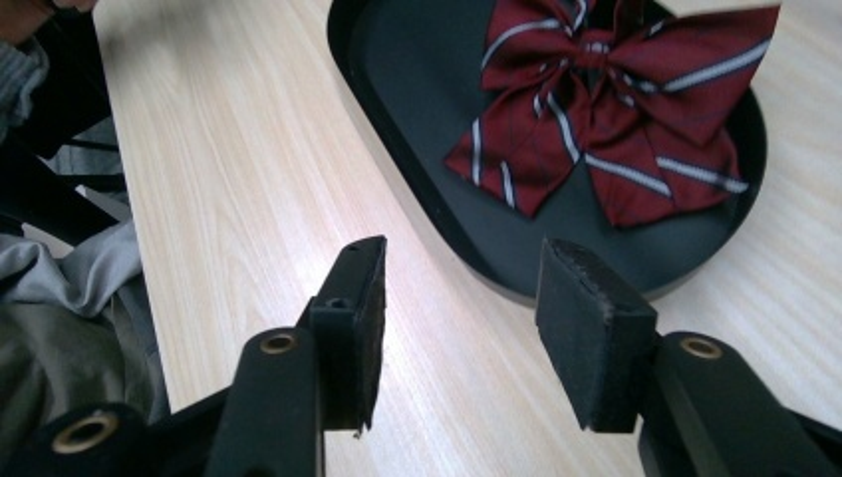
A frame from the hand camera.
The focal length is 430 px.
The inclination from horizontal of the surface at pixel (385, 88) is 2 deg.
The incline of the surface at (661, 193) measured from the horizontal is 13 deg.
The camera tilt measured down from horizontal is 62 deg.
